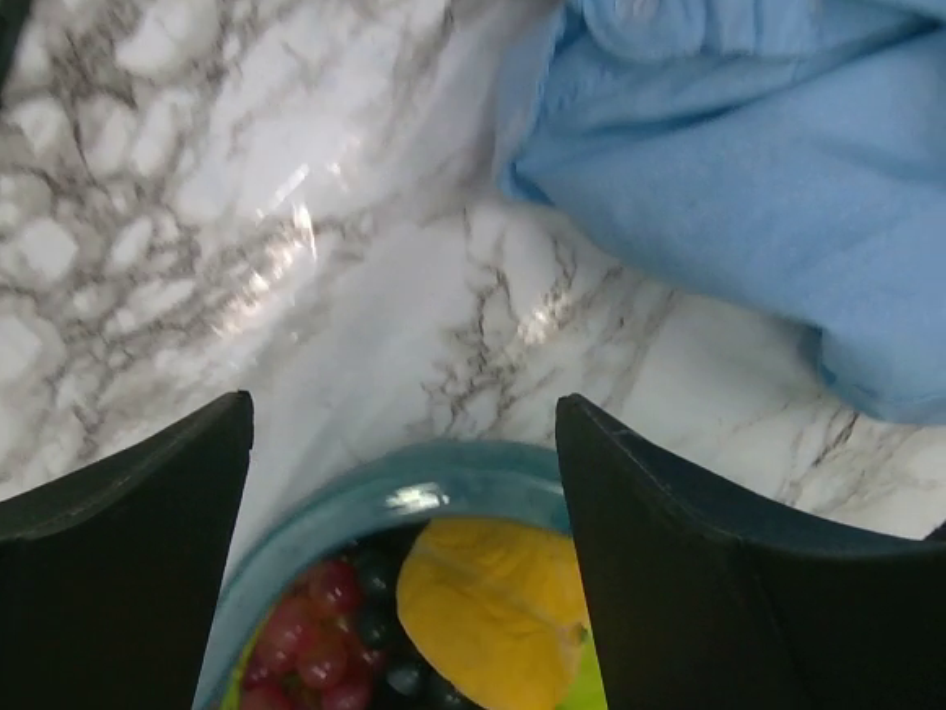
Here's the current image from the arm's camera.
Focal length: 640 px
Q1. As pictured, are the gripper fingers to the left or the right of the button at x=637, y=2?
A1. left

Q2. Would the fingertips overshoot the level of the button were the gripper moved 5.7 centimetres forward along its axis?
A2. Nope

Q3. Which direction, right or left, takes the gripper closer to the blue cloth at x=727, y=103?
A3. right

